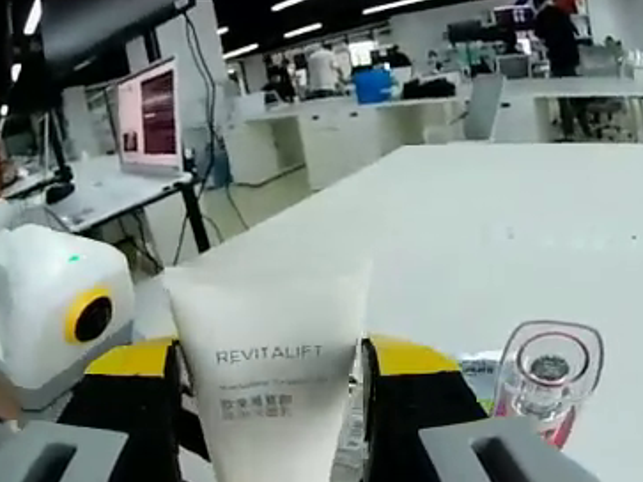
Q: Check whether the distance from the camera to the tube seen at (275, 415) is below 0.08 metres. Return JSON.
A: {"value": false}
Q: Say which is nearer to the lens: the point at (231, 124) or the point at (257, 218). Return JSON.
A: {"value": "point at (257, 218)"}
Q: Out of the point at (491, 378) and the point at (404, 254), which one is the farther away? Return JSON.
A: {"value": "point at (404, 254)"}
Q: What's the range from the camera to the point at (248, 59) in metres? Return JSON.
A: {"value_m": 4.48}
Q: Tell me the distance between the tube seen at (275, 415) and the point at (213, 387). Report lengths in metres. Return JSON.
A: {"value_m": 0.02}
